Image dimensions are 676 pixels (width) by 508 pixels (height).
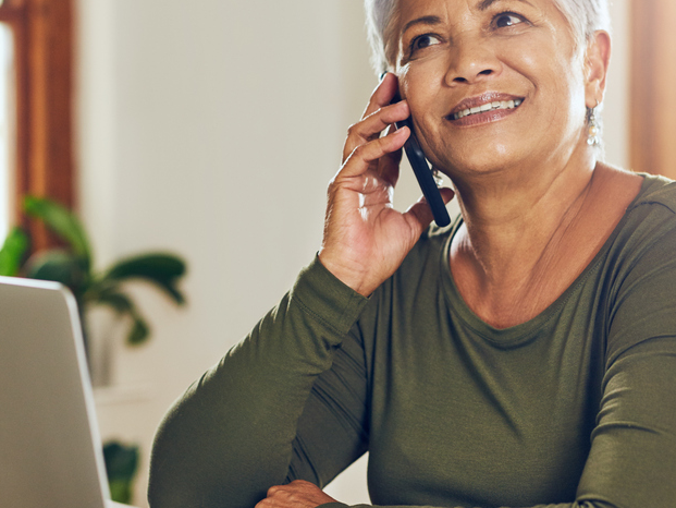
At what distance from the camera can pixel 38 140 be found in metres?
3.39

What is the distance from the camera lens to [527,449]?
124cm

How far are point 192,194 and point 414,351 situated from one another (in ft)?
6.73

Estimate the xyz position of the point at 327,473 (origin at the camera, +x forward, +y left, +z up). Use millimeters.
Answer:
(1414, 12, -255)

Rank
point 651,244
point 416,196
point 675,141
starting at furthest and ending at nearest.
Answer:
point 416,196 → point 675,141 → point 651,244

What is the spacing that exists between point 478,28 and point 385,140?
18 cm

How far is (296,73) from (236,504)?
2.37 m

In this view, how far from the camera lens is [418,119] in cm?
150

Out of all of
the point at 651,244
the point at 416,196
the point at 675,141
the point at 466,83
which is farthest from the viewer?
the point at 416,196

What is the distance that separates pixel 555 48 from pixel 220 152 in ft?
6.68

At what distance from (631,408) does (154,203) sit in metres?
2.41

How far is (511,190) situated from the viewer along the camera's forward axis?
4.68 ft

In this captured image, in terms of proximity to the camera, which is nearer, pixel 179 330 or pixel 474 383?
pixel 474 383

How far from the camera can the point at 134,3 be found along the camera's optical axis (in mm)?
3267

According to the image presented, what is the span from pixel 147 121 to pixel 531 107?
79.6 inches

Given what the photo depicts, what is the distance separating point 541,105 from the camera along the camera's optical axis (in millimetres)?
1414

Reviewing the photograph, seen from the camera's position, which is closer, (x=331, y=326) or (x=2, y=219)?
(x=331, y=326)

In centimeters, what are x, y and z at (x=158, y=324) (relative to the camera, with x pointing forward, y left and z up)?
(334, 49, -19)

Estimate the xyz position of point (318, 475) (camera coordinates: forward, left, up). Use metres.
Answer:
(1.40, 0.02, -0.26)

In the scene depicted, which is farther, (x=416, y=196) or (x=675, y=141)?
(x=416, y=196)

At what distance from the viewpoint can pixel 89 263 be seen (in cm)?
322

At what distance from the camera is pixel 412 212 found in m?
1.49

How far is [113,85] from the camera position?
325cm
